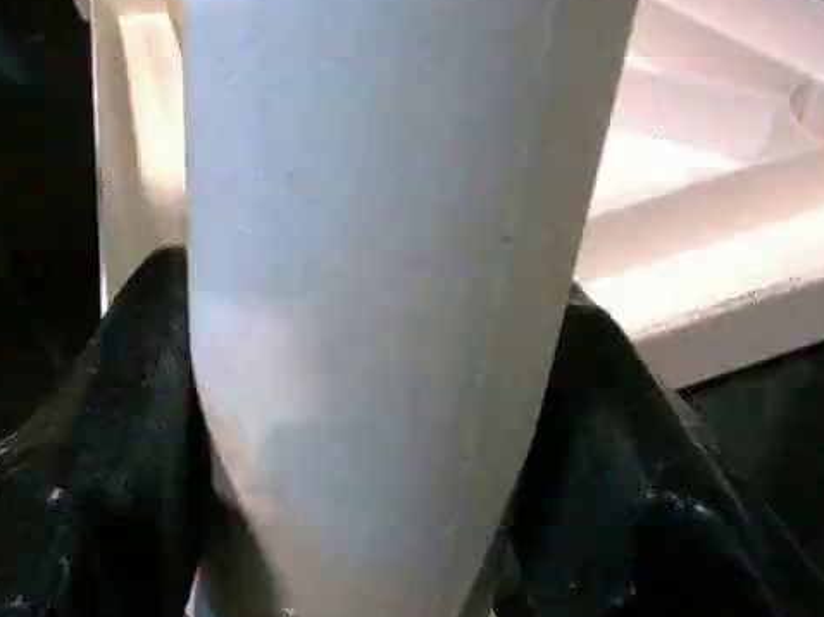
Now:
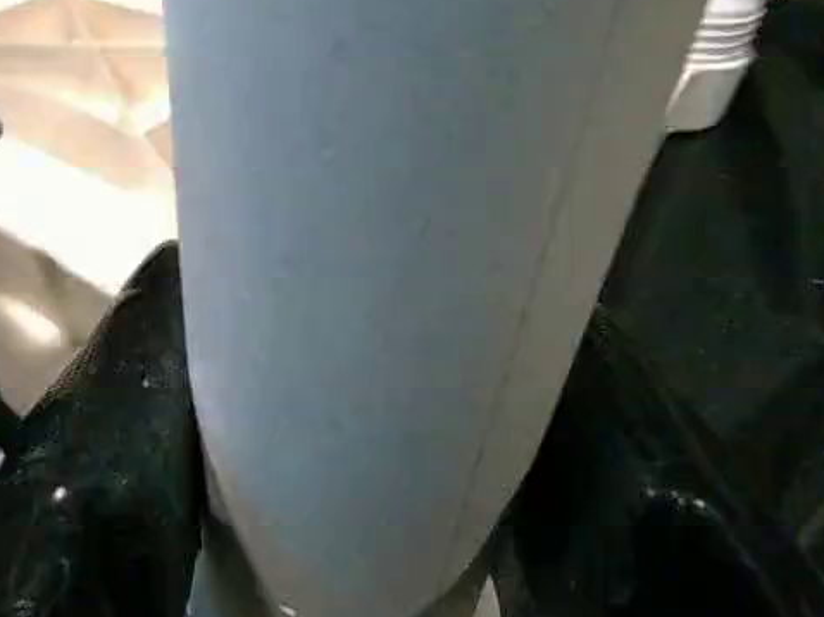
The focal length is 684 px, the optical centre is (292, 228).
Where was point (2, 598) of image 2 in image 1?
on the gripper
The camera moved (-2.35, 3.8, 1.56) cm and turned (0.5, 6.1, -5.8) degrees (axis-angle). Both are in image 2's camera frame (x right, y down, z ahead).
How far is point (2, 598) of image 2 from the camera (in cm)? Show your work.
Match in image 1: it moves with the camera, so can't triangulate
Depth ≈ 4.8 cm
